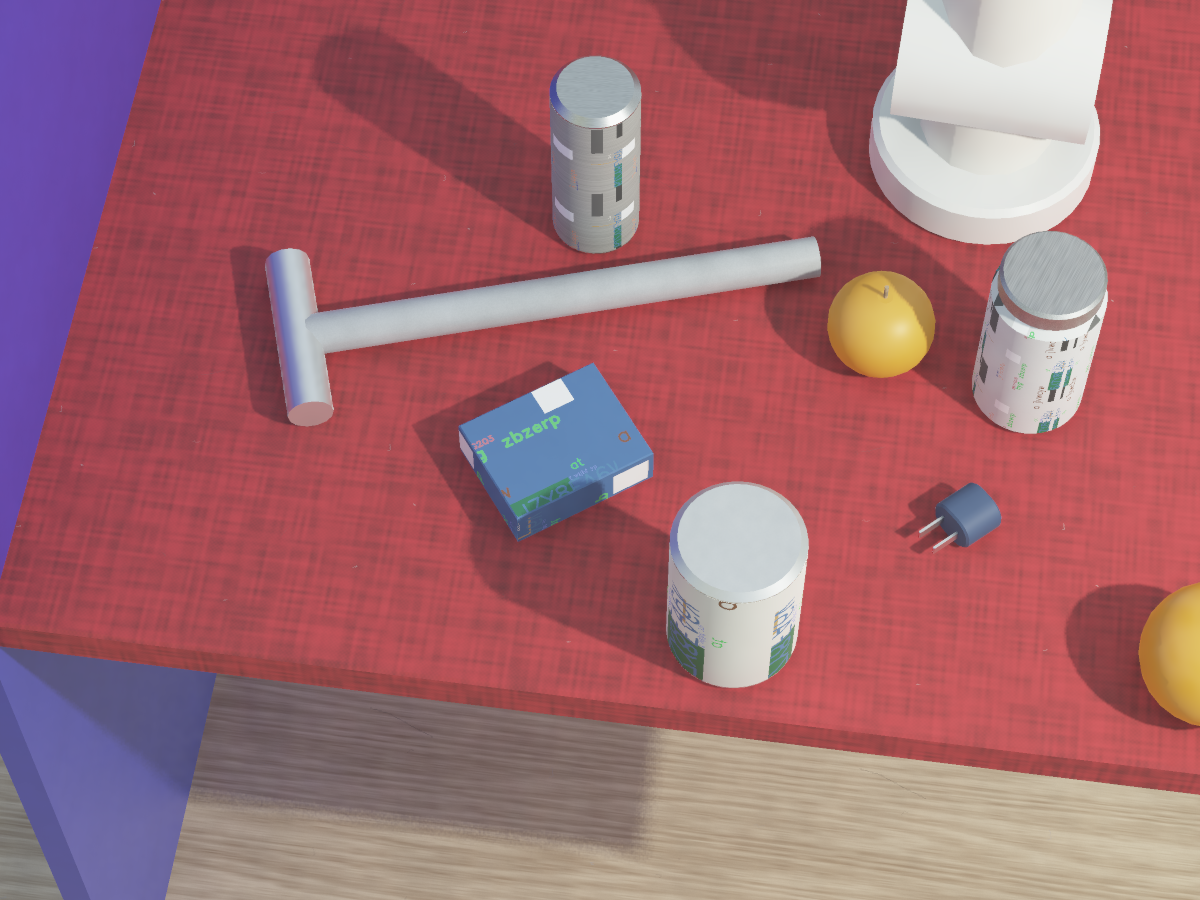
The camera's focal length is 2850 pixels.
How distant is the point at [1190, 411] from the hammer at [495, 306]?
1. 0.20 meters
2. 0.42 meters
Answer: 2.
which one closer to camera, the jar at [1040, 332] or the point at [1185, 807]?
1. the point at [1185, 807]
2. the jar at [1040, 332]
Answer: 2.
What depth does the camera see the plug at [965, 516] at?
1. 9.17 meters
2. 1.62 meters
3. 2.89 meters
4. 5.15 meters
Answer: 2.
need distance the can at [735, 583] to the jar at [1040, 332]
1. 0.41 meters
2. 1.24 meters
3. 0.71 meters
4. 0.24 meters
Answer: 4.
